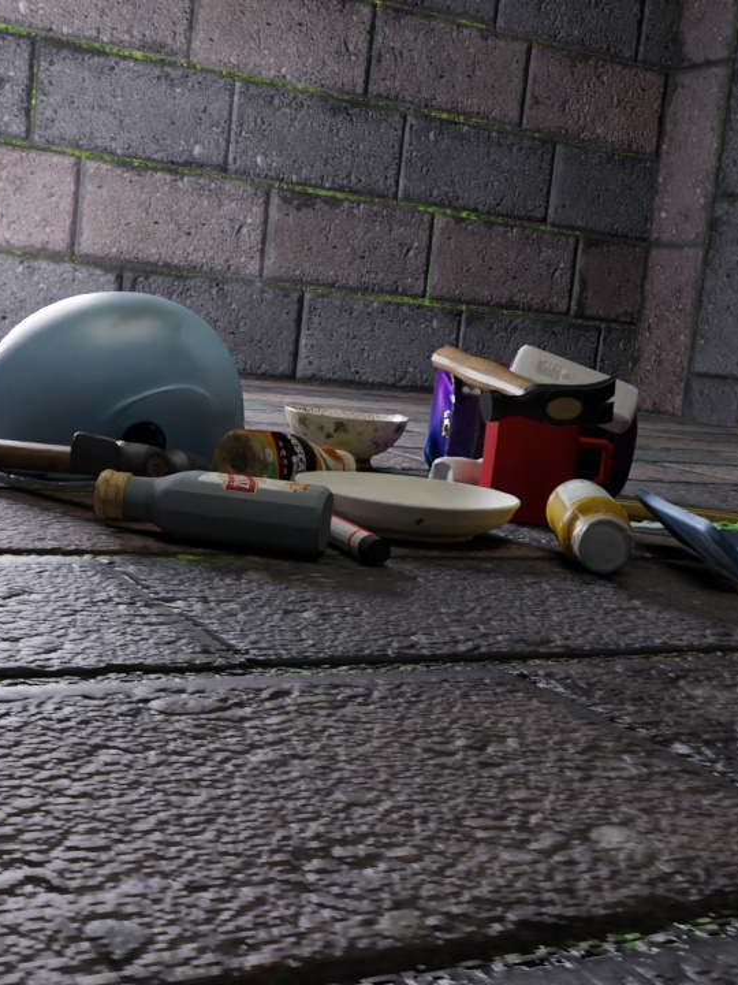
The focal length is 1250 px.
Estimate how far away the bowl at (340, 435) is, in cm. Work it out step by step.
Endpoints: (284, 412), (406, 425)
True size ≈ 14.1 cm
Size in pixels = √((406 - 284)² + (425 - 412)²) = 123 px
Distance = focal length · true size / size in pixels = 1250 · 14.1 / 123 = 143.3 cm
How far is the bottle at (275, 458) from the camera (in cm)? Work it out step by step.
Endpoints: (215, 448), (356, 464)
True size ≈ 12.8 cm
Size in pixels = √((356 - 215)² + (464 - 448)²) = 142 px
Distance = focal length · true size / size in pixels = 1250 · 12.8 / 142 = 112.7 cm
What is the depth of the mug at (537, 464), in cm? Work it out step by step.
Endpoints: (480, 471), (610, 471)
True size ≈ 11.9 cm
Size in pixels = 610 - 480 = 130 px
Distance = focal length · true size / size in pixels = 1250 · 11.9 / 130 = 114.4 cm
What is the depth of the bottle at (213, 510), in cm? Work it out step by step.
Endpoints: (94, 489), (330, 523)
True size ≈ 16.6 cm
Size in pixels = √((330 - 94)² + (523 - 489)²) = 238 px
Distance = focal length · true size / size in pixels = 1250 · 16.6 / 238 = 87.2 cm
